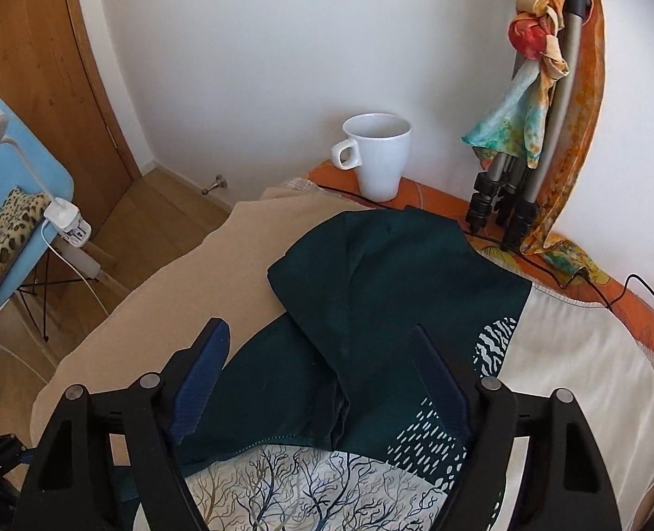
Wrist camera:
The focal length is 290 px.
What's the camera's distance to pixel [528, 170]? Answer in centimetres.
21.1 cm
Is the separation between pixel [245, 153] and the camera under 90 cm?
yes
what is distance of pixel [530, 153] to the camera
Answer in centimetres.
18.5 cm
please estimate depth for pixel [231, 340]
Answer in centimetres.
24.4 cm
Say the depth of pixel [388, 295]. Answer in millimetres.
250 mm
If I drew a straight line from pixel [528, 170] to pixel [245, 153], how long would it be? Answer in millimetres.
588 mm
